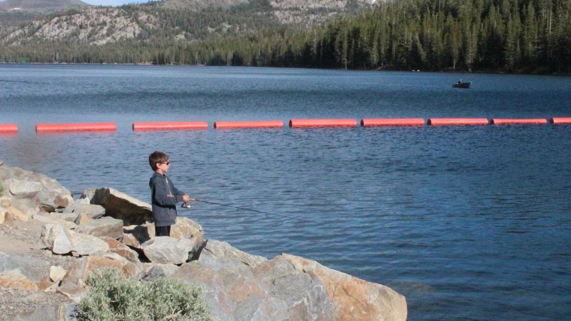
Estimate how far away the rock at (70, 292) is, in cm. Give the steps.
Edge pixels: (61, 284), (82, 298)
True size ≈ 30.4 cm
Apparent size = √((82 − 61)² + (298 − 284)²) = 25 px
Focal length ≈ 650 px
Depth = focal length × true size / apparent size = 650 × 30.4 / 25 = 790.4 cm
